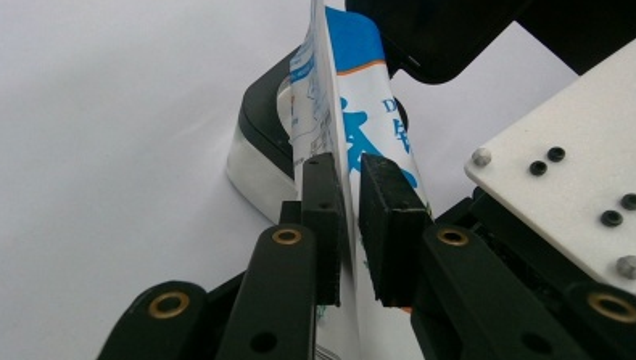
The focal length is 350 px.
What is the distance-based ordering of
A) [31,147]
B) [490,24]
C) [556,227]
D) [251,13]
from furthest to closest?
[251,13]
[31,147]
[490,24]
[556,227]

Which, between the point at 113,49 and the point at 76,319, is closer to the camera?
the point at 76,319

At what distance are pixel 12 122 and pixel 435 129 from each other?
0.993 ft

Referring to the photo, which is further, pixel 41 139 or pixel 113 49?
pixel 113 49

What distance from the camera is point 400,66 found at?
19.3cm

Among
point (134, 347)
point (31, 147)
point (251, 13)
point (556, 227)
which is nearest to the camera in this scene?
point (134, 347)

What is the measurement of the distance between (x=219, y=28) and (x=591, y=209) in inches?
10.52

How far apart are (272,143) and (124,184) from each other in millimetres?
108

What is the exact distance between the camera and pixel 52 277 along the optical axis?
0.176m

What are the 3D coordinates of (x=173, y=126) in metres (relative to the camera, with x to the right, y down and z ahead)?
(-0.096, -0.036, 0.230)

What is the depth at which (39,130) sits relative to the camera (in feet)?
0.658

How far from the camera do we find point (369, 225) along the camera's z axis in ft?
0.291

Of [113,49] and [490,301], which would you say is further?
[113,49]

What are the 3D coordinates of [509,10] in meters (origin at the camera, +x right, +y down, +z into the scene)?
(0.086, -0.076, 0.156)

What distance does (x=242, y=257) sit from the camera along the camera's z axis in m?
0.212

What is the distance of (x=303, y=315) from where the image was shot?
53mm

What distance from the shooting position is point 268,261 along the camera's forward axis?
0.213ft

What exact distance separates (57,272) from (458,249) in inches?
7.82

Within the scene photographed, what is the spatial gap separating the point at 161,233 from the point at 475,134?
0.912 ft

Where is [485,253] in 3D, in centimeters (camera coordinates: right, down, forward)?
(3.1, 1.4, 6.6)

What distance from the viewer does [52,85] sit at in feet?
0.699

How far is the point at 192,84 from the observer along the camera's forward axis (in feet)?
0.809

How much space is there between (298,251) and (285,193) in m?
0.118
